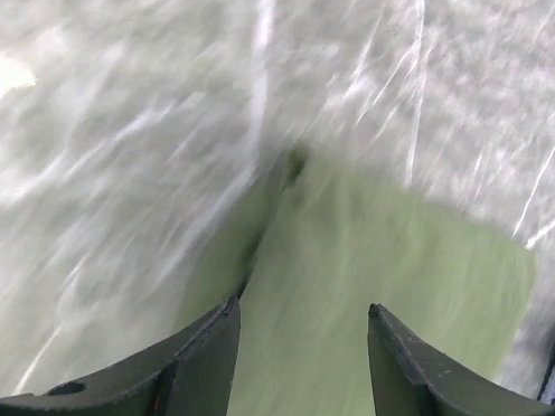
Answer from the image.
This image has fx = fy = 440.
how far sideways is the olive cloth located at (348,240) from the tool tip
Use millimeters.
22 to the right
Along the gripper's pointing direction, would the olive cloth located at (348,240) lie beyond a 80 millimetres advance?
yes
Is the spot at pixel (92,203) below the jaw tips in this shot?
no
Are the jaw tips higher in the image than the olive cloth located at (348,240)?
no
